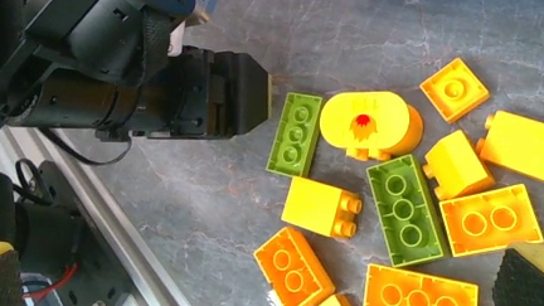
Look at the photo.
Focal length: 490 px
The overall length of the green lego at pixel (296, 135) works out to 6.4 centimeters.
By my estimate, the green lego at pixel (296, 135) is 38.4 centimeters from the camera.
